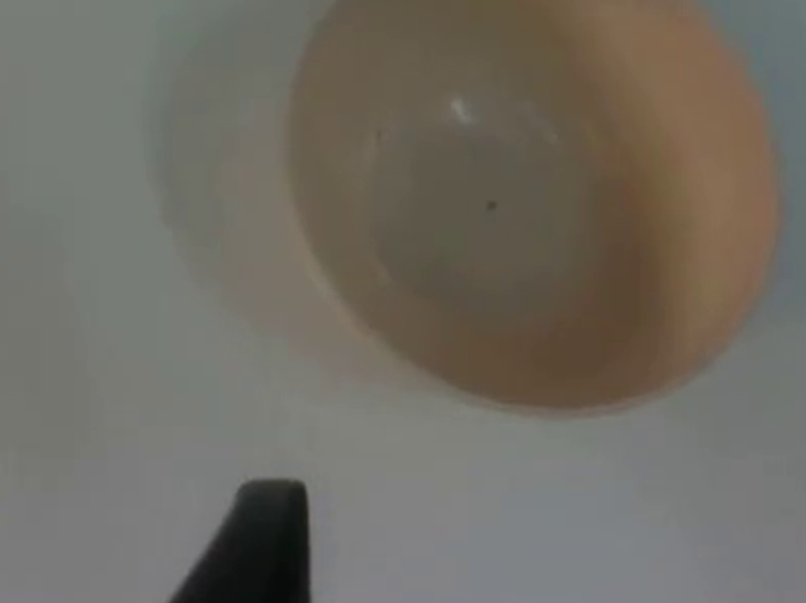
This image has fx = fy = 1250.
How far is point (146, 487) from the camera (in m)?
0.369
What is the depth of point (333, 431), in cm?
38.7
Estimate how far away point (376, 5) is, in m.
0.386
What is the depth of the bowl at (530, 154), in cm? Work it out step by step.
Physical size: about 15.2 cm
Edge pixels: (288, 167), (774, 167)
Size in the image = 774 - 288 = 486 px
Distance = focal length * physical size / size in the image = 1250 * 15.2 / 486 = 39.1 cm
